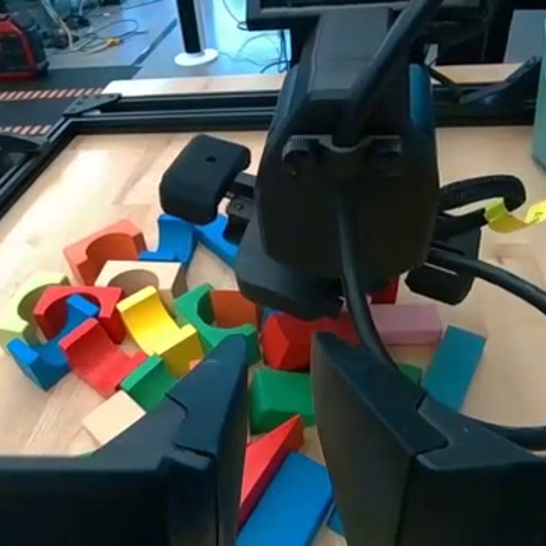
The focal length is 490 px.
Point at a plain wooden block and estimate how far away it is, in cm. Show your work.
Position in the image: (119, 410)
Edge pixels: (91, 434), (134, 400)
Size in the image = sqrt((134 - 91)^2 + (434 - 400)^2) = 55 px
Actual size ≈ 2.9 cm
Distance = focal length * actual size / size in the image = 490 * 2.9 / 55 = 25.8 cm
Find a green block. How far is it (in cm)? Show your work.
Position in the image: (149, 381)
Edge pixels: (133, 399), (166, 367)
Size in the image = sqrt((166 - 133)^2 + (399 - 367)^2) = 46 px
Actual size ≈ 2.7 cm
Distance = focal length * actual size / size in the image = 490 * 2.7 / 46 = 28.8 cm
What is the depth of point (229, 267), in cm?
40.3
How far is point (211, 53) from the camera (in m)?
3.476
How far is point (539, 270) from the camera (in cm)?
36.1
